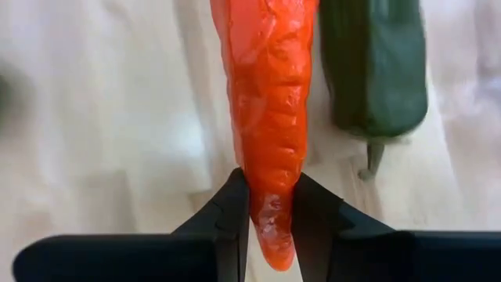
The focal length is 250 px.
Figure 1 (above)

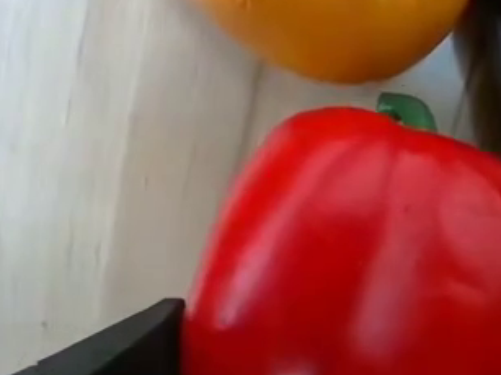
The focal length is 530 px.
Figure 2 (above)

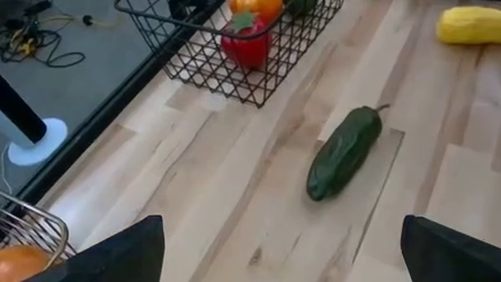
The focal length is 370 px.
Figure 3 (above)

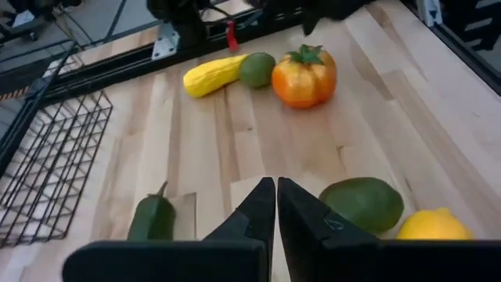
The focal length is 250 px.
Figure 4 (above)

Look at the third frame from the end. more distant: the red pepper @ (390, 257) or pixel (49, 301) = Pixel (49, 301)
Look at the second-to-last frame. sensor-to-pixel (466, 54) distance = 46.8 cm
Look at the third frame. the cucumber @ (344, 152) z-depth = 36.5 cm
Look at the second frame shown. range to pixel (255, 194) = 9.0 cm
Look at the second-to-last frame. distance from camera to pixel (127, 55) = 224.7 cm
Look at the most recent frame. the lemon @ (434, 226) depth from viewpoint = 19.7 cm
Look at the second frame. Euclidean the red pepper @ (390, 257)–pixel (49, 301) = 12.3 cm
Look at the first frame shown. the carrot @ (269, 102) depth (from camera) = 8.1 cm
